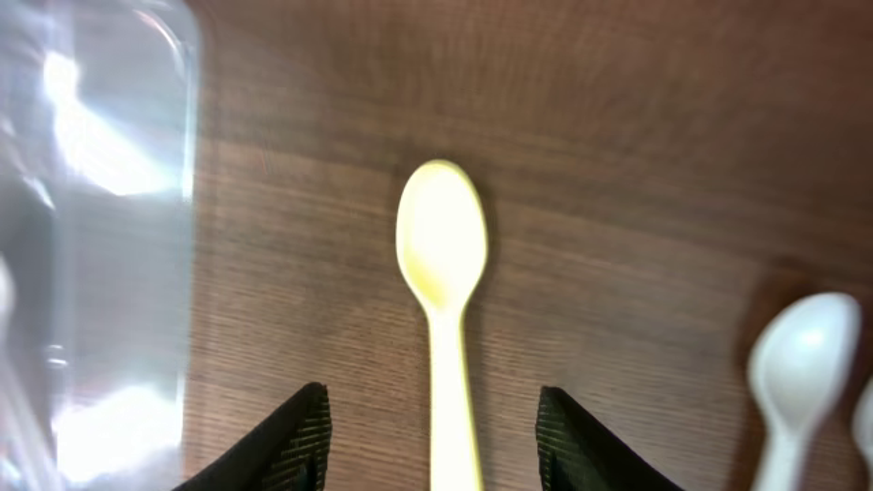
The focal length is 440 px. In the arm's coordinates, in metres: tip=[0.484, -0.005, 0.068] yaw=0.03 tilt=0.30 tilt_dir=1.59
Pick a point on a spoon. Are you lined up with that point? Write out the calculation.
Spoon: at (805, 347)
Going straight down, the gripper lands at: (432, 311)
Error right in the picture ≈ 0.139 m
Error up in the picture ≈ -0.012 m
Picture right, in the arm's axes = (cos(yaw), sin(yaw)) = (cos(0.03), sin(0.03)) = (1.000, 0.030)
Picture up, in the arm's axes = (-sin(yaw), cos(yaw)) = (-0.030, 1.000)
Move = error right · picture right + error up · picture up = 0.139 · (1.000, 0.030) + (-0.012) · (-0.030, 1.000) = (0.139, -0.008) m
New position = tip + move = (0.484, -0.005) + (0.139, -0.008) = (0.623, -0.013) m
Distance to move = √(0.139² + (-0.008)²) = 0.139 m
Lined up (within 0.02 m)? 0.139 ≥ 0.02, so no
